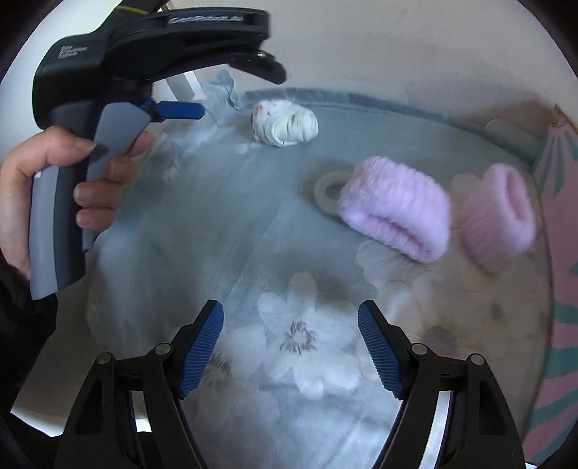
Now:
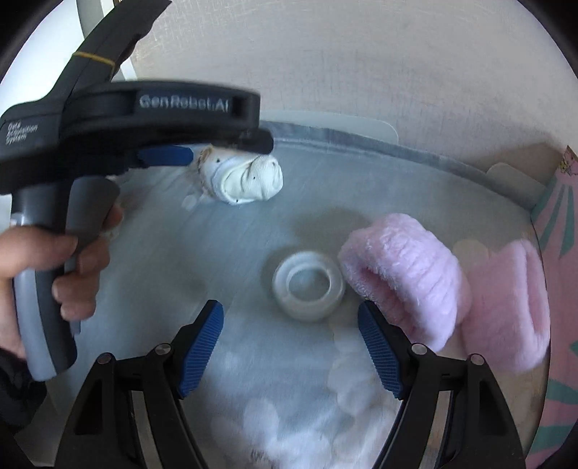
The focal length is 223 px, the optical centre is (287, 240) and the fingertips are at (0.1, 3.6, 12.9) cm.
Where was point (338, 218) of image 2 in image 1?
[359, 157]
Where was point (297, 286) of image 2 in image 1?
[331, 191]
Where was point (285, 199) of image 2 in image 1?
[322, 144]
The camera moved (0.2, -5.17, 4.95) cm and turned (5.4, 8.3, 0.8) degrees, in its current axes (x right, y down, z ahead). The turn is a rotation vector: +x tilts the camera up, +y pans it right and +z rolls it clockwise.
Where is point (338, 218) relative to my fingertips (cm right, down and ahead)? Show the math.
In image 1: (359, 157)
Lens distortion: too large to triangulate
Depth by eye ≈ 17.6 cm
Right of the camera = (x − centre x) × depth / focal length = (338 − 287) × 17.6 / 223 = 4.0 cm
Down from the camera = (y − centre y) × depth / focal length = (218 − 240) × 17.6 / 223 = -1.7 cm
Offset = (right, down, depth) − fingertips = (4.0, -1.7, 17.6) − (0.1, 3.6, 12.9) = (3.9, -5.3, 4.7) cm
Between the fingers? no
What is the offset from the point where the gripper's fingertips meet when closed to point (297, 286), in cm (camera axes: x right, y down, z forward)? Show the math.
In image 1: (331, 191)
Lens distortion: small
With the camera's turn undone = (331, 191) rotated by (-5.4, -8.3, -0.8) degrees = (297, 213)
Disparity in y = 213 − 286 = -73 px
Pixels from centre = 213 − 240 = -27 px
Depth = (focal length × move down − pixels from centre × move ahead) / disparity = (223 × (-5.17) − (-27) × 4.95) / (-73) = (-1152.91 − (-133.65)) / (-73) = -1019.26 / (-73) = 14.0 cm
Right of the camera = (x − centre x) × depth / focal length = (297 − 287) × 14.0 / 223 = 0.6 cm
Down from the camera = (y − centre y) × depth / focal length = (286 − 240) × 14.0 / 223 = 2.9 cm
Offset = (right, down, depth) − fingertips = (0.6, 2.9, 14.0) − (0.1, 3.6, 12.9) = (0.5, -0.7, 1.1) cm
Between the fingers? maybe
